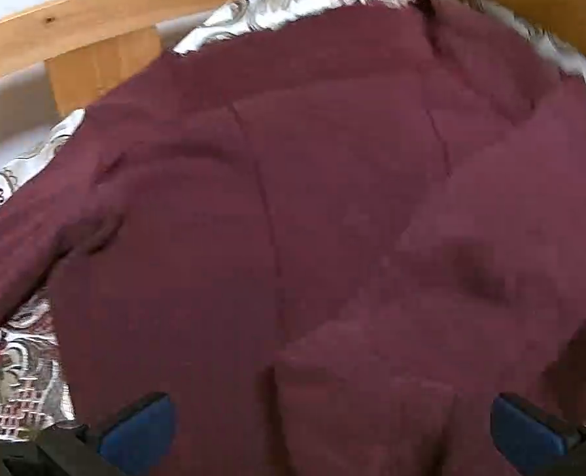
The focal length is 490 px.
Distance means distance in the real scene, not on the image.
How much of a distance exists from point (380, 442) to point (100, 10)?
44.5cm

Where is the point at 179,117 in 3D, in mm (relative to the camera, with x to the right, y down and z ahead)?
(-86, -91, 356)

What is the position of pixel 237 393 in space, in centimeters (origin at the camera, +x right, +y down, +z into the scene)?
(-2.6, 7.0, 21.4)

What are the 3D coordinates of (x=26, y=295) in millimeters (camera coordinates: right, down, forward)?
(-153, 30, 249)

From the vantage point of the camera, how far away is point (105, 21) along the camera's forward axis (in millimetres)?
423

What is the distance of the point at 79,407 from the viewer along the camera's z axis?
212 mm

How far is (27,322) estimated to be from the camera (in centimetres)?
24.3

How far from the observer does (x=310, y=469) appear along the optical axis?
0.597 feet

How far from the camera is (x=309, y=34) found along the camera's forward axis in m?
0.365

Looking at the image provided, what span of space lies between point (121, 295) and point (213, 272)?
5.1cm

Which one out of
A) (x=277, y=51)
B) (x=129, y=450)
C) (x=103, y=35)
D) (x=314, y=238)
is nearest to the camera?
(x=129, y=450)

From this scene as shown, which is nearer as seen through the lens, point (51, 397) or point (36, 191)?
point (51, 397)

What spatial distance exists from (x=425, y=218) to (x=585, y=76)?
237 millimetres

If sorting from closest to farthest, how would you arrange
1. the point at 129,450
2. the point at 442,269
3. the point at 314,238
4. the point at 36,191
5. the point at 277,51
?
the point at 129,450, the point at 442,269, the point at 314,238, the point at 36,191, the point at 277,51

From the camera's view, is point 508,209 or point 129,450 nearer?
point 129,450

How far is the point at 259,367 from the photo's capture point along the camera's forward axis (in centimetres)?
22.6

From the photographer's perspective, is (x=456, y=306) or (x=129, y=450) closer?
(x=129, y=450)

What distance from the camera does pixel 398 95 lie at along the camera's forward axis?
0.330m

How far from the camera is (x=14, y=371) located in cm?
22.3

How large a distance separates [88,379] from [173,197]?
12.0 cm

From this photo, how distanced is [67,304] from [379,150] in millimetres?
209

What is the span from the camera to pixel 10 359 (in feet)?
0.745

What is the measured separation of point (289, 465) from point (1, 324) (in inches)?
7.08
